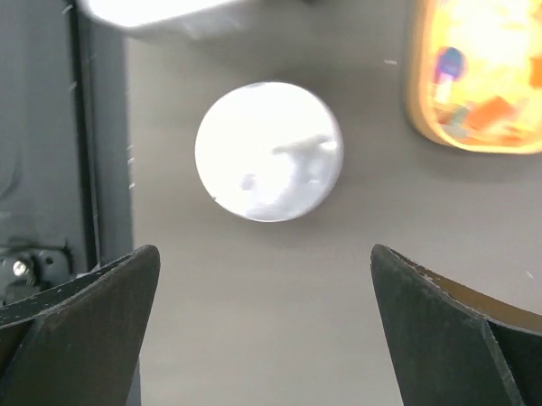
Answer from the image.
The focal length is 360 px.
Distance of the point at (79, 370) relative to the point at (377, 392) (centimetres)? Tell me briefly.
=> Around 29.4 cm.
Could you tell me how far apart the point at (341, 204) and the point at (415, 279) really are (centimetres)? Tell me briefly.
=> About 17.4 cm apart.
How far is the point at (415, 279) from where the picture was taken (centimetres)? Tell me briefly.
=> Estimated at 10.5 cm.
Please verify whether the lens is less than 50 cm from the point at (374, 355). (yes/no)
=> Yes.
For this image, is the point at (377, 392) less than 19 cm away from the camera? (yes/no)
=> No.
